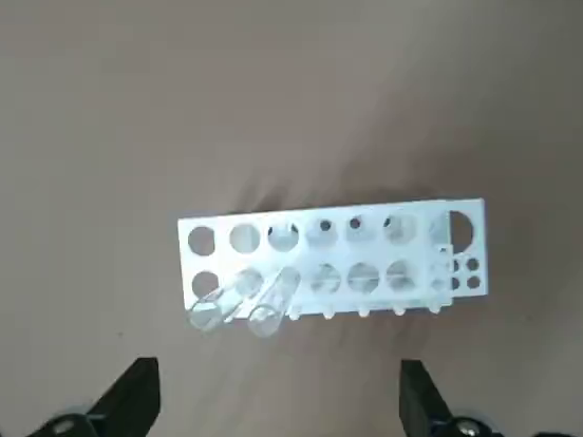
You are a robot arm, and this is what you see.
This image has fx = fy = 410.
If I'm looking through this camera, how far away is the spot at pixel (x=527, y=34)? In m, please. Return JSON. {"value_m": 0.366}
How far away from the viewer does the spot at pixel (x=534, y=298) sit? In m, please. Return JSON. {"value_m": 0.374}
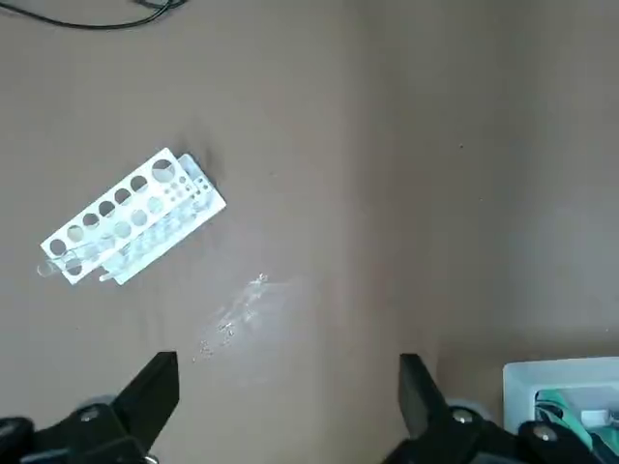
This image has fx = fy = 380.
If I'm looking through this camera, how far away is the spot at pixel (x=339, y=377)? In m, please. Return JSON. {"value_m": 0.628}
How far away from the viewer does the spot at pixel (x=497, y=45) sit? In m, please. Return JSON. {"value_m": 0.553}
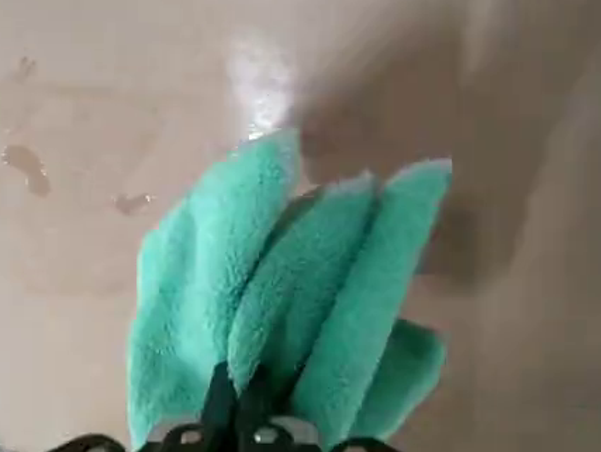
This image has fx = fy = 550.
If I'm looking through this camera, how far away is the spot at pixel (x=269, y=399)? In m, please. Return JSON. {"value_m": 0.131}
How far away from the viewer does the spot at pixel (x=368, y=340) sit? In m, please. Return JSON. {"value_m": 0.172}
